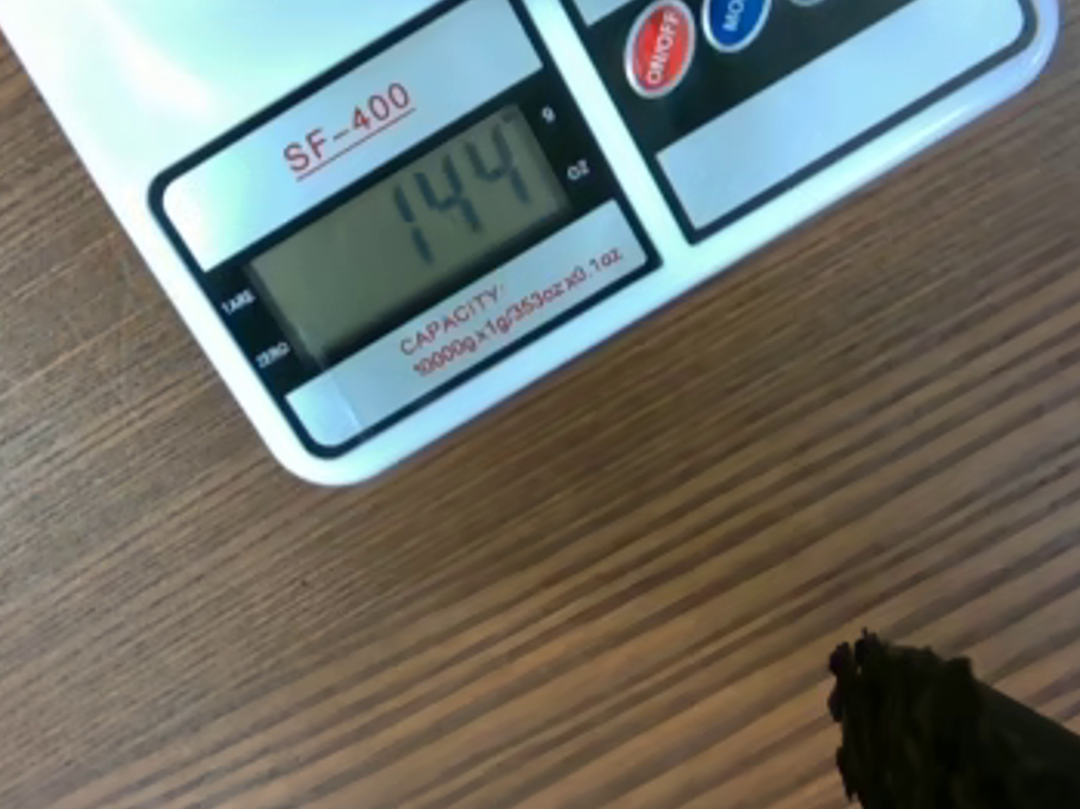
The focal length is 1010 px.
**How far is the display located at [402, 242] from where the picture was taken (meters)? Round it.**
0.17 meters

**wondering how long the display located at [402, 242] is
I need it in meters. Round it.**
0.05 meters

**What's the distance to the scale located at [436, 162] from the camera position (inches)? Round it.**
6 inches

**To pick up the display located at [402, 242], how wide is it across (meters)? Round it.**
0.02 meters

